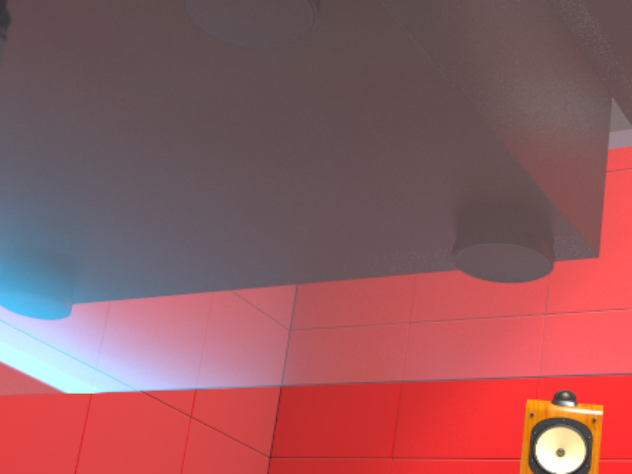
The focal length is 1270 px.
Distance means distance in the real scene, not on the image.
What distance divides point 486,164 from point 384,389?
12.9 feet

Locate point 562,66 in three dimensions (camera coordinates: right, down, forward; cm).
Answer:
(9, -7, 51)

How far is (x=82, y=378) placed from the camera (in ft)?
3.38

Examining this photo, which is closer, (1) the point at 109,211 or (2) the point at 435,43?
(2) the point at 435,43

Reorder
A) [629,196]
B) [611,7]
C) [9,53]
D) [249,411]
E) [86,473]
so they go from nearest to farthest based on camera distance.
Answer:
[611,7] < [9,53] < [629,196] < [86,473] < [249,411]

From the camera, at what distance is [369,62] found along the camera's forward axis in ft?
1.72

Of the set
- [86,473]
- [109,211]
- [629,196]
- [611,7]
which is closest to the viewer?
[611,7]

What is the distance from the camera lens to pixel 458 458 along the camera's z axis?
4211 mm

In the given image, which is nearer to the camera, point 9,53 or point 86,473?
point 9,53

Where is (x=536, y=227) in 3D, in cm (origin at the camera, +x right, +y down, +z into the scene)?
(11, 0, 65)

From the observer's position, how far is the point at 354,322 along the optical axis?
0.81m

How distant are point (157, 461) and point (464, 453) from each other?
1015 millimetres

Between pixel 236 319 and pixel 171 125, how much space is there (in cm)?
26

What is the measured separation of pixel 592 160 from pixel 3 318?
49cm

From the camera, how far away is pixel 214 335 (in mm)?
876

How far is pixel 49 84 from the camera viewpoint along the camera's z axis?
22.7 inches

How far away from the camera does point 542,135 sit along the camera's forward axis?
1.84ft

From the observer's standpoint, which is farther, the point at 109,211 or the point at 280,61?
the point at 109,211

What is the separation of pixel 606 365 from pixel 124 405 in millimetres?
3231

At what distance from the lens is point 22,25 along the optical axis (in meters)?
0.53

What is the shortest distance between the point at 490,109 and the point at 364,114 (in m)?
0.05

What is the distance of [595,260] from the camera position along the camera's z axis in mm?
674

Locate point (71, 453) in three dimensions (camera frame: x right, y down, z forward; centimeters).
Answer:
(-72, 64, 369)
